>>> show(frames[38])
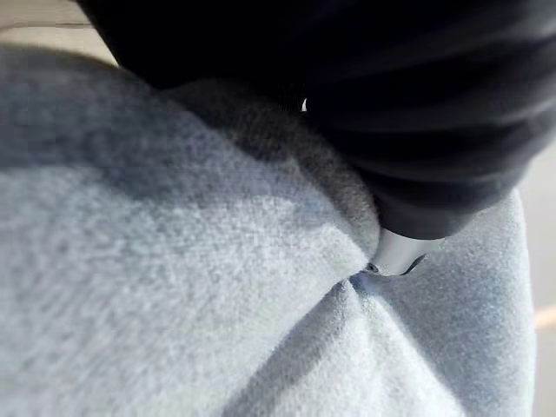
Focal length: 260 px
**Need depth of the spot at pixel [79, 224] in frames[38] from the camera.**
5cm

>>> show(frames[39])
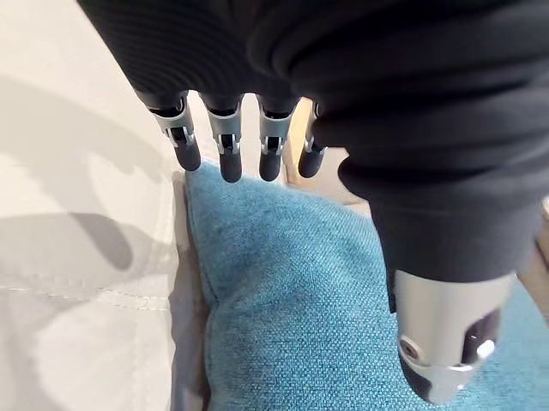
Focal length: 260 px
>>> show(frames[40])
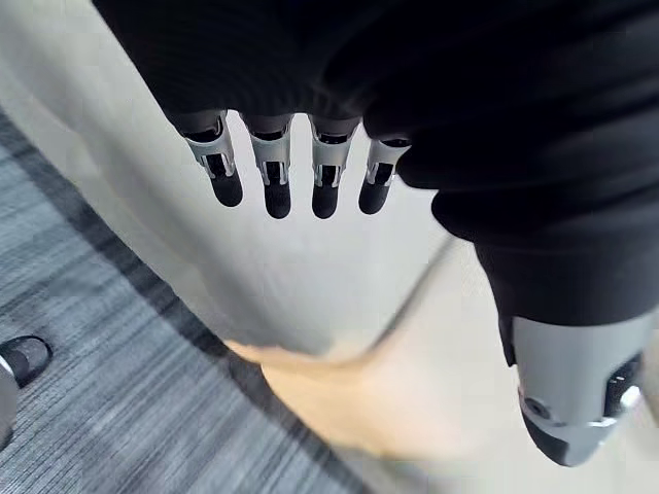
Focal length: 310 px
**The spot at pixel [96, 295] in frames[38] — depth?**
5cm

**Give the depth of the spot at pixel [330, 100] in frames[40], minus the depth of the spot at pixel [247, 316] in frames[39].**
-9cm

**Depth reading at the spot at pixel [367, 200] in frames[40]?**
17cm

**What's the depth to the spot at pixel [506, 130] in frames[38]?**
5cm

